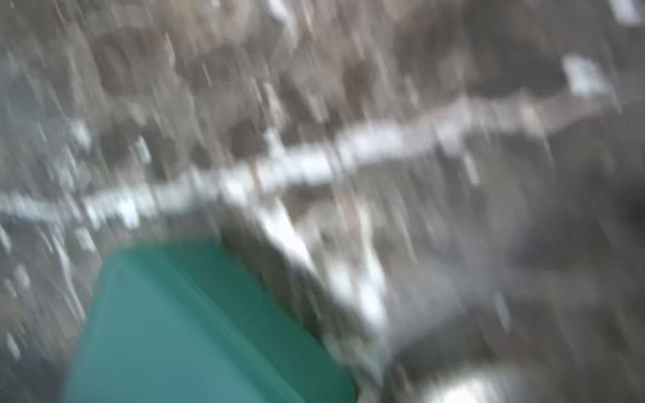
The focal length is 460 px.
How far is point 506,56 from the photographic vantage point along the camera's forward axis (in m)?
0.09

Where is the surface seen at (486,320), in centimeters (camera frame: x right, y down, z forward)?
(3.5, 2.3, 9.1)

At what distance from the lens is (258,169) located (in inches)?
5.08

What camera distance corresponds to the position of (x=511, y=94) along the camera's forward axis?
86mm

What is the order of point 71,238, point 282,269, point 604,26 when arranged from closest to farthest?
point 604,26 < point 282,269 < point 71,238

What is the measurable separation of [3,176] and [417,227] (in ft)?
0.65

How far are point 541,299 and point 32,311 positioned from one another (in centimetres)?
20.9

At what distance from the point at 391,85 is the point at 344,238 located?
1.42 inches

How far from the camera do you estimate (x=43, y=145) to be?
0.650ft

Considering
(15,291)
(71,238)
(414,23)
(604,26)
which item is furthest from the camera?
(15,291)

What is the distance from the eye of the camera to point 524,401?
3.44 inches

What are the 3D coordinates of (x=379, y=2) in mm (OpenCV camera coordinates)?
(13, -42, 103)

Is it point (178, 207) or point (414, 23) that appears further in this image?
point (178, 207)

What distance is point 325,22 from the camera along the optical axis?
0.11 meters

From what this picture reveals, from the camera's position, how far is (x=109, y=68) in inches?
6.62

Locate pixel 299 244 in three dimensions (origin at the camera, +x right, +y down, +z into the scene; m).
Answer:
(-0.005, 0.011, 0.122)

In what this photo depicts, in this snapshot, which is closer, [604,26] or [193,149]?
[604,26]

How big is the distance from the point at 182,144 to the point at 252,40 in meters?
0.04

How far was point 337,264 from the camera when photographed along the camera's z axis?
114mm

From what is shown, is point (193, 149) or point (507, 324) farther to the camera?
point (193, 149)

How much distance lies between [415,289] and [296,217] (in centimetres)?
3.7

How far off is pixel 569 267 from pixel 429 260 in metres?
0.03

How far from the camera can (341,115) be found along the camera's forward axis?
111 millimetres
